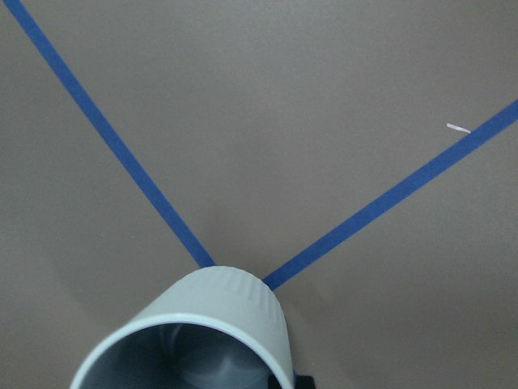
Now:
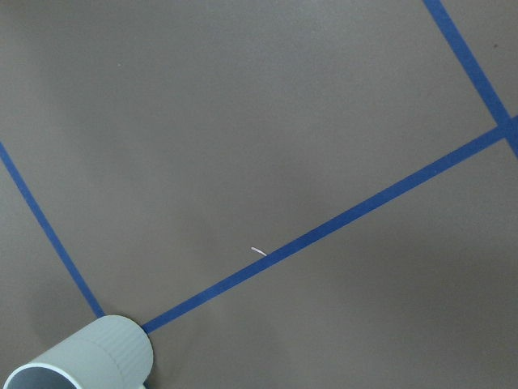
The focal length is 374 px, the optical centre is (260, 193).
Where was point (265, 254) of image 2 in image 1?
[468, 131]
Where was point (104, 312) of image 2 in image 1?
[213, 258]
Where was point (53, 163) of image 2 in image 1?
[122, 40]
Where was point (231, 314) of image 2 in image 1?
[419, 229]
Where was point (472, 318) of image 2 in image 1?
out of view
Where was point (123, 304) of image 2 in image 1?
[244, 240]
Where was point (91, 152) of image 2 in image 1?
[185, 16]
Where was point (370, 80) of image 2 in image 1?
out of view
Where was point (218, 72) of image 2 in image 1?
out of view
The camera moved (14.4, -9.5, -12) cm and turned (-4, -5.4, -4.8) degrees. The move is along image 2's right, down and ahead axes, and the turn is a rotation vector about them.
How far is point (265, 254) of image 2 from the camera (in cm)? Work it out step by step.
In image 1: (468, 131)
Lens distortion: small
Without the rotation = (468, 131) rotated by (4, 5.4, 4.8) degrees = (526, 120)
Parallax in x = 526 - 265 = 261 px
Pixels from centre = 526 - 260 = 266 px
Depth = (focal length * move right - pixels from centre * move ahead) / parallax = (374 * 14.4 - 266 * (-12)) / 261 = (5385.6 - (-3192)) / 261 = 8577.6 / 261 = 32.9 cm
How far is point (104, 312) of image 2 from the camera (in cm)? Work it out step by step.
In image 1: (213, 258)
Lens distortion: small
Without the rotation = (213, 258) rotated by (4, 5.4, 4.8) degrees = (245, 228)
Parallax in x = 245 - 104 = 141 px
Pixels from centre = 245 - 260 = -15 px
Depth = (focal length * move right - pixels from centre * move ahead) / parallax = (374 * 14.4 - (-15) * (-12)) / 141 = (5385.6 - 180) / 141 = 5205.6 / 141 = 36.9 cm
